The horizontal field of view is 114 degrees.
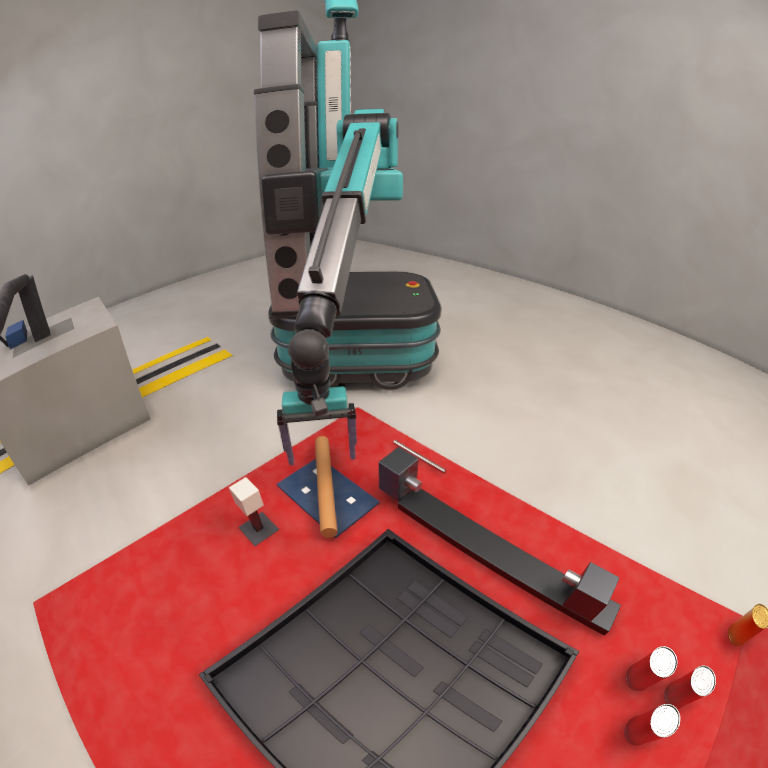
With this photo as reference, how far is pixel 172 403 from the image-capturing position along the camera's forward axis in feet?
3.966

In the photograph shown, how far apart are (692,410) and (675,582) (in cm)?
83.4

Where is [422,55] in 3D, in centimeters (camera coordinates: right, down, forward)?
(26.7, -227.7, 200.0)

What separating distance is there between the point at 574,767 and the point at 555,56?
2814mm

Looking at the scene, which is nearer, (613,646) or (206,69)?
(613,646)

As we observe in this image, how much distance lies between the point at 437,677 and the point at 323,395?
0.561m

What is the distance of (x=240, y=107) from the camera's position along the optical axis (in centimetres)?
213.0

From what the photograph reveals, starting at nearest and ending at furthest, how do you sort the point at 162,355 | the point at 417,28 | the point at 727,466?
the point at 727,466, the point at 162,355, the point at 417,28

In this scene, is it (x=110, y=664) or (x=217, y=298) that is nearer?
(x=110, y=664)

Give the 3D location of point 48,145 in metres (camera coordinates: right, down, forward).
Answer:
(-1.936, -1.376, 1.325)

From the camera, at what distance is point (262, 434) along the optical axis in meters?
1.089

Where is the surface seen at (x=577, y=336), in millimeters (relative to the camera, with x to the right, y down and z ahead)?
(906, -222, 1652)

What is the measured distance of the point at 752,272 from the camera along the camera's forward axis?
1.300 meters

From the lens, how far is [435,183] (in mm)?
2464

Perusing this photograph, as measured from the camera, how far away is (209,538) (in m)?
0.766

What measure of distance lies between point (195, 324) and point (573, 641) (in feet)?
6.345

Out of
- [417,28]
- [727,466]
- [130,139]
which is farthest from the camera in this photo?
[417,28]

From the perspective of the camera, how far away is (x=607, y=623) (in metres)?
0.557

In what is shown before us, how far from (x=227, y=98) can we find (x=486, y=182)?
1885mm

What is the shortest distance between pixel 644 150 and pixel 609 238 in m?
0.564

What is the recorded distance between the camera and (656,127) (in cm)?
134.7

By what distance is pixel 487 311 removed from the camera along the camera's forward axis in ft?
6.106

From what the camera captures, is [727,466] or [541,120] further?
[541,120]
